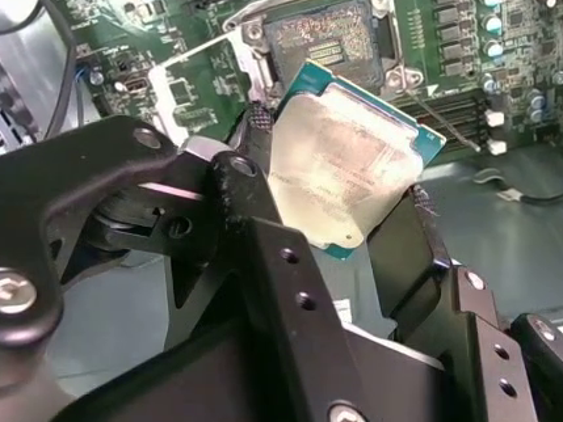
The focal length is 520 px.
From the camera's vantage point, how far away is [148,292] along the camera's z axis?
31.7 cm

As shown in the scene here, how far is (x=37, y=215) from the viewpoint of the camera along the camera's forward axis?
73 millimetres

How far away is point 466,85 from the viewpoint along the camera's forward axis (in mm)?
301

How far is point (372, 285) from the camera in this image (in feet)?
0.888

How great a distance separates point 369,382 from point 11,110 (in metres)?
0.330

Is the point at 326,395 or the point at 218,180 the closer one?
the point at 326,395

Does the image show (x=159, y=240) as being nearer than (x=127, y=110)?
Yes

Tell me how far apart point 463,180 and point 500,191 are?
1.07 inches

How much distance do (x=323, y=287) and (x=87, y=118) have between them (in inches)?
11.78

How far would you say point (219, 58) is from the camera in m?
0.299

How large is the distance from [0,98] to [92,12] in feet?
0.300

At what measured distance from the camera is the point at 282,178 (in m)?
0.147

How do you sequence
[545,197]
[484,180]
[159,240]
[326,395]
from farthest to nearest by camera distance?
[484,180] > [545,197] > [159,240] > [326,395]

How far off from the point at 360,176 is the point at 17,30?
25.1cm

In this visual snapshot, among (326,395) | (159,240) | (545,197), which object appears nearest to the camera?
(326,395)

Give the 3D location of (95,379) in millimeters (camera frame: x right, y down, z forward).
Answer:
(-92, 84, 262)

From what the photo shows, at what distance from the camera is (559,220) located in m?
0.271

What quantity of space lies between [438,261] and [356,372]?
0.061 meters

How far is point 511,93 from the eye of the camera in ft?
0.994

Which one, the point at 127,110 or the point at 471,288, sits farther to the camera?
the point at 127,110

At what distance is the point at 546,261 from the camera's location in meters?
0.252

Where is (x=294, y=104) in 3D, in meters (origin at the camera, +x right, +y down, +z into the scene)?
(0.003, -0.027, 0.134)

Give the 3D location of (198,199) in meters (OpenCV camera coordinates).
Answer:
(-0.017, -0.002, 0.108)
